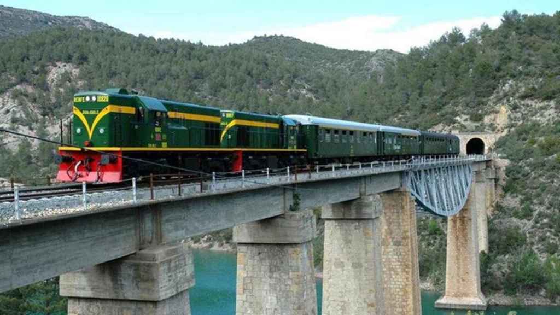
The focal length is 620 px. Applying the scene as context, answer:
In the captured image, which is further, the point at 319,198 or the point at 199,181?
the point at 319,198

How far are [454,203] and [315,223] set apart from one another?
28.9 meters

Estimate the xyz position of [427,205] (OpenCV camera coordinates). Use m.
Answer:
(9.85, 3.19, 41.56)

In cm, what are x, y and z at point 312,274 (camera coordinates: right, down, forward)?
(118, 426, 2269)

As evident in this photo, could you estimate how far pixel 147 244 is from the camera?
1434cm

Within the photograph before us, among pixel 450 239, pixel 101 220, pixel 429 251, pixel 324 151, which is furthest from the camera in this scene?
pixel 429 251

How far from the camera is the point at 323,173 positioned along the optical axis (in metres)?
26.4

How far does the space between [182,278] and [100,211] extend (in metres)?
3.25

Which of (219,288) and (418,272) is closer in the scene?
(418,272)

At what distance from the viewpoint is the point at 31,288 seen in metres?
32.6

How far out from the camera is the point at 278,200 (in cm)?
2195

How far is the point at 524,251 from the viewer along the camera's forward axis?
62750 millimetres

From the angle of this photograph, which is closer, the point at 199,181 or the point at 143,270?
the point at 143,270

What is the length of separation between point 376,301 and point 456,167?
2550 centimetres

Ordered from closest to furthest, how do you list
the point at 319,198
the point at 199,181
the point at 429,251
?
the point at 199,181, the point at 319,198, the point at 429,251

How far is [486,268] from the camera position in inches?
2458

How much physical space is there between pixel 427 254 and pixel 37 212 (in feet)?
194

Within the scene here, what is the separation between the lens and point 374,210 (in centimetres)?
3002

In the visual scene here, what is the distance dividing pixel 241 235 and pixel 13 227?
1219 cm

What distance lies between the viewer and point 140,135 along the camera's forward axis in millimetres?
18078

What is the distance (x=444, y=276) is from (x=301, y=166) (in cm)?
3825

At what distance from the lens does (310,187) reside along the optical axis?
81.4 feet

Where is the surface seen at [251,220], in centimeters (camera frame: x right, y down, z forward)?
(-90, 203, 2002)
